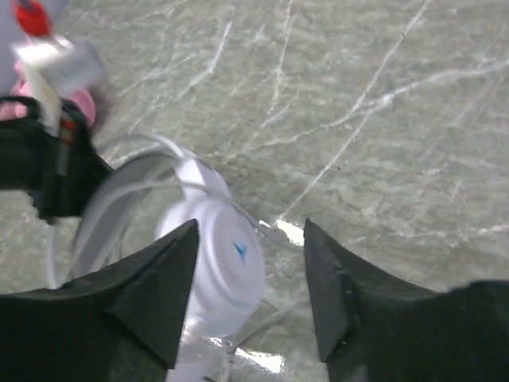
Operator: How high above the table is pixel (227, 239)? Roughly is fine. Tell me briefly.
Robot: It's 137 mm up.
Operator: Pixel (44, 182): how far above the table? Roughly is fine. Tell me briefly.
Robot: Its height is 174 mm.
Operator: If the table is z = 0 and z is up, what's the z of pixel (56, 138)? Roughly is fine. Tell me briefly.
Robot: Its height is 186 mm.
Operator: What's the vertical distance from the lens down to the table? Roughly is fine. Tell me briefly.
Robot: The camera is at 343 mm.
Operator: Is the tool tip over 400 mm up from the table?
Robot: no
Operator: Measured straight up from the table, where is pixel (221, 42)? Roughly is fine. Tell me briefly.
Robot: Its height is 0 mm.
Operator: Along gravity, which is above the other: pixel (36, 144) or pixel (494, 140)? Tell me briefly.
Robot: Pixel (36, 144) is higher.
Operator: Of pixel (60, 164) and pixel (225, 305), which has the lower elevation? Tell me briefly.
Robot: It's pixel (225, 305).
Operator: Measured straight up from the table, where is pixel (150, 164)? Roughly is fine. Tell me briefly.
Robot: It's 129 mm up.
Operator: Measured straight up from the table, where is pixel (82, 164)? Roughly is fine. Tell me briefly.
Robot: Its height is 149 mm.
